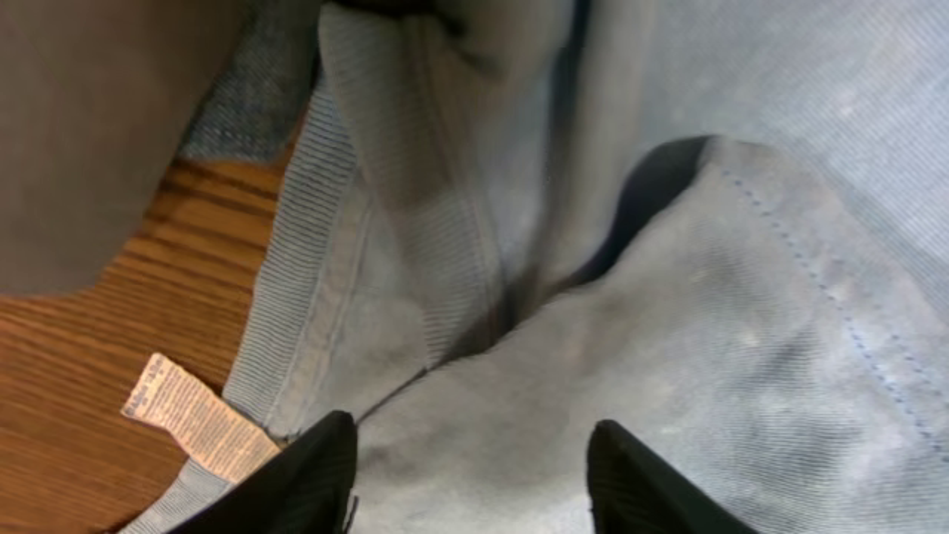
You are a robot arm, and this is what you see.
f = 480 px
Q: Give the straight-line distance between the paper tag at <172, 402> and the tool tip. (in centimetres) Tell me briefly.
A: About 10.0 cm straight-line.
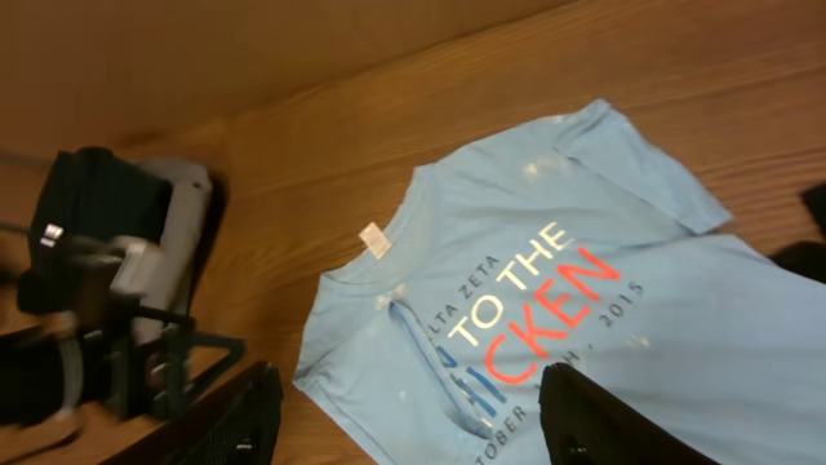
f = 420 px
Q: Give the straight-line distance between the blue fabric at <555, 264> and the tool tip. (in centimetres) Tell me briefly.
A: About 41.5 cm straight-line.
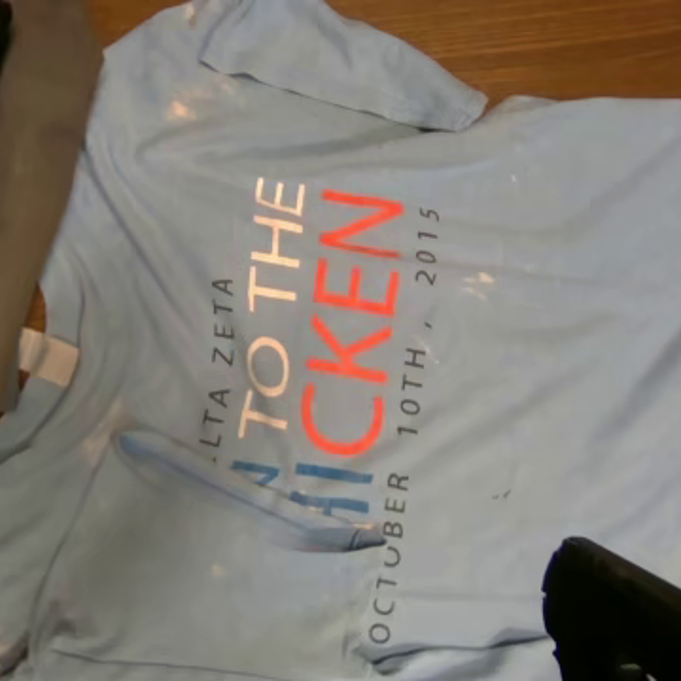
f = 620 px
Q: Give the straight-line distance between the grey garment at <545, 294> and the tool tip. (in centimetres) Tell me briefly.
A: About 39.8 cm straight-line.
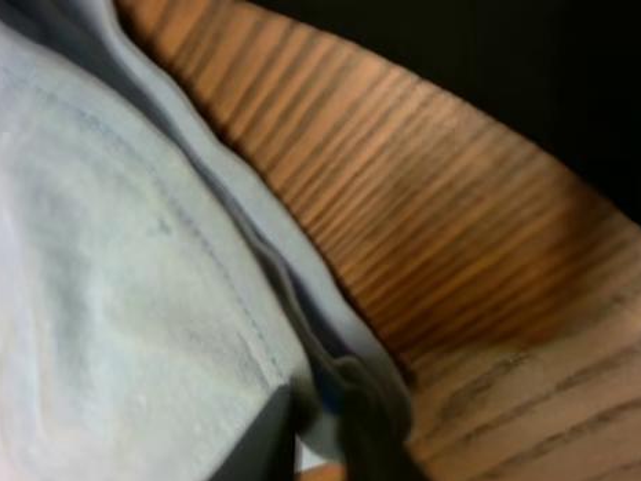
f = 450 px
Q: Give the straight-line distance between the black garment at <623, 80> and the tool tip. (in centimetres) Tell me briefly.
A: About 8.0 cm straight-line.
